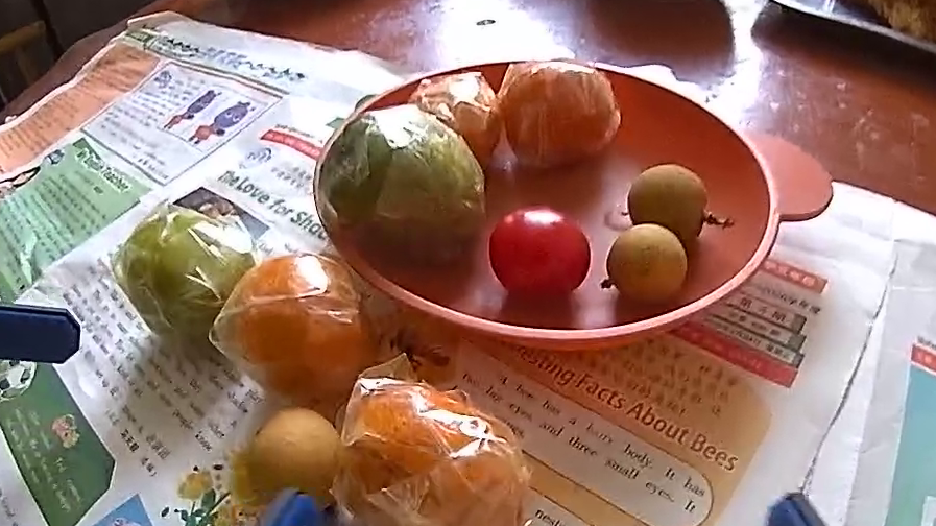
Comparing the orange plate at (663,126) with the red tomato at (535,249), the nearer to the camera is the red tomato.
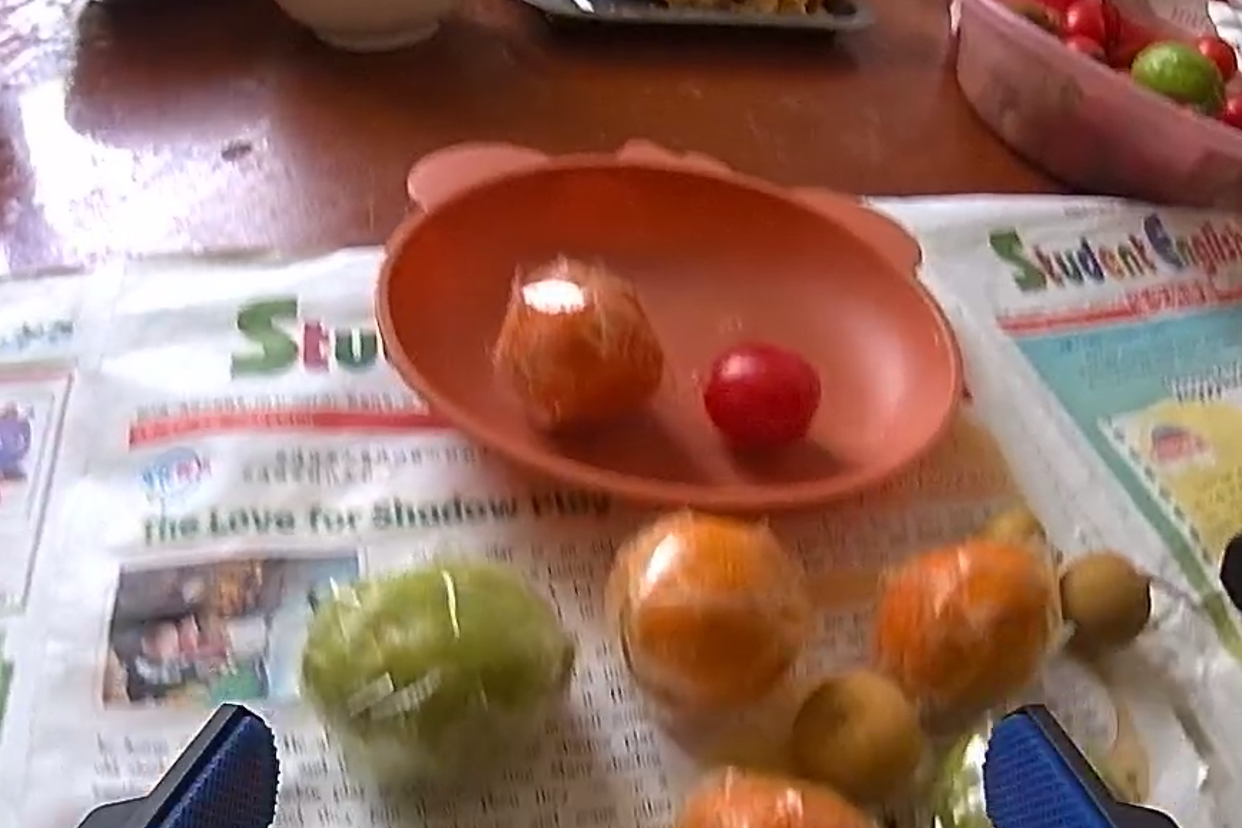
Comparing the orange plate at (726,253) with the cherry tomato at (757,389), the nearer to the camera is the cherry tomato.
